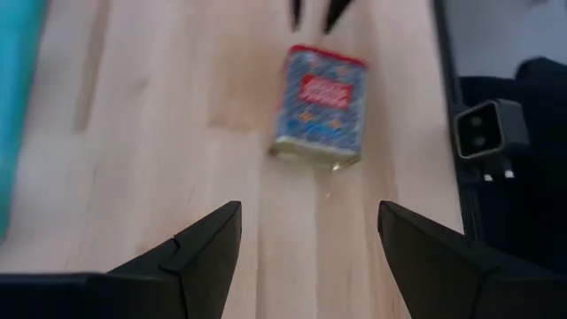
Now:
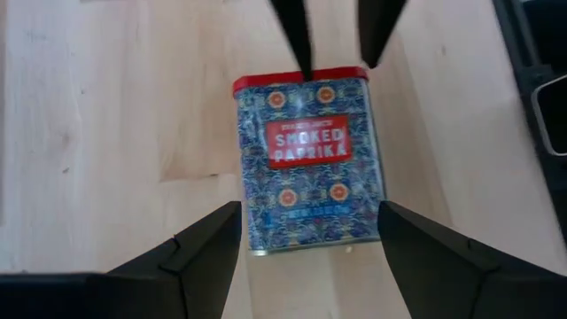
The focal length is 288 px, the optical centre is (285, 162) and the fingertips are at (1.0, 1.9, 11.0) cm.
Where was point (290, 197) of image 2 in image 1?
[306, 117]
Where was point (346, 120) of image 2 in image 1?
[350, 87]
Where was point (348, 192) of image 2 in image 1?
[340, 125]
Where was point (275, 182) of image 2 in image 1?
[300, 107]
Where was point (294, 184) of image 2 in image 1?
[310, 112]
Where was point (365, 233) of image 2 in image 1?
[345, 148]
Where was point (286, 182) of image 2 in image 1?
[306, 109]
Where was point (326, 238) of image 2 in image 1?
[322, 144]
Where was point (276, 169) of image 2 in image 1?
[302, 101]
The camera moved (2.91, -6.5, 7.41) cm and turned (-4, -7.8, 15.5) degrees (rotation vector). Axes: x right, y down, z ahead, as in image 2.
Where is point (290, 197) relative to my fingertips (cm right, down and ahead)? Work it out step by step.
Same point in image 1: (306, 117)
Lens distortion: small
Without the rotation = (306, 117) rotated by (4, 7.8, -15.5) degrees = (330, 86)
Parallax in y = 86 − 197 = -111 px
Pixels from centre = 86 − 162 = -76 px
Depth = (focal length × move down − pixels from centre × move ahead) / parallax = (288 × (-6.5) − (-76) × 7.41) / (-111) = (-1872 − (-563.16)) / (-111) = -1308.84 / (-111) = 11.8 cm
Right of the camera = (x − centre x) × depth / focal length = (290 − 285) × 11.8 / 288 = 0.2 cm
Down from the camera = (y − centre y) × depth / focal length = (197 − 162) × 11.8 / 288 = 1.4 cm
Offset = (right, down, depth) − fingertips = (0.2, 1.4, 11.8) − (1.0, 1.9, 11.0) = (-0.8, -0.5, 0.8) cm
Between the fingers? maybe
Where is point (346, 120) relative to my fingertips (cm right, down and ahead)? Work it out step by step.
Same point in image 1: (350, 87)
Lens distortion: small
Without the rotation = (350, 87) rotated by (4, 7.8, -15.5) degrees = (367, 41)
Parallax in y = 41 − 120 = -79 px
Pixels from centre = 41 − 162 = -121 px
Depth = (focal length × move down − pixels from centre × move ahead) / parallax = (288 × (-6.5) − (-121) × 7.41) / (-79) = (-1872 − (-896.61)) / (-79) = -975.39 / (-79) = 12.3 cm
Right of the camera = (x − centre x) × depth / focal length = (346 − 285) × 12.3 / 288 = 2.6 cm
Down from the camera = (y − centre y) × depth / focal length = (120 − 162) × 12.3 / 288 = -1.8 cm
Offset = (right, down, depth) − fingertips = (2.6, -1.8, 12.3) − (1.0, 1.9, 11.0) = (1.6, -3.7, 1.3) cm
Between the fingers? no
